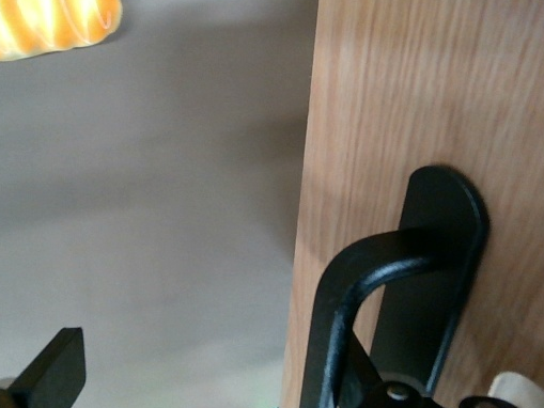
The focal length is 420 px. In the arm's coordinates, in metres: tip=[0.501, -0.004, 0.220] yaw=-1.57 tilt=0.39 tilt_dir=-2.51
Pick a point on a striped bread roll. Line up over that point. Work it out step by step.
Striped bread roll: pixel (5, 10)
Spot straight below the gripper: (157, 128)
Gap right in the picture ~ -0.087 m
Gap up in the picture ~ 0.099 m
Picture right, in the arm's axes = (cos(yaw), sin(yaw)) = (cos(-1.57), sin(-1.57)) = (0.001, -1.000)
Picture up, in the arm's axes = (-sin(yaw), cos(yaw)) = (1.000, 0.001)
Move = gap right * picture right + gap up * picture up = -0.087 * (0.001, -1.000) + 0.099 * (1.000, 0.001) = (0.099, 0.087) m
Target = tip + move = (0.501, -0.004) + (0.099, 0.087) = (0.600, 0.083) m
Length of the move = sqrt(0.099**2 + 0.087**2) = 0.132 m
Lined up to begin with (within 0.02 m)? 0.132 >= 0.02, so no
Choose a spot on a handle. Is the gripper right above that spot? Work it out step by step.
Handle: pixel (359, 292)
Spot straight below the gripper: (157, 128)
Gap right in the picture ~ 0.043 m
Gap up in the picture ~ 0.034 m, after correcting for the viewing angle (in raw pixels, the point is below the landing spot)
Picture right, in the arm's axes = (cos(yaw), sin(yaw)) = (cos(-1.57), sin(-1.57)) = (0.001, -1.000)
Picture up, in the arm's axes = (-sin(yaw), cos(yaw)) = (1.000, 0.001)
Move = gap right * picture right + gap up * picture up = 0.043 * (0.001, -1.000) + 0.034 * (1.000, 0.001) = (0.034, -0.043) m
Target = tip + move = (0.501, -0.004) + (0.034, -0.043) = (0.535, -0.047) m
Length of the move = sqrt(0.034**2 + (-0.043)**2) = 0.055 m
Lined up (within 0.02 m)? 0.055 >= 0.02, so no
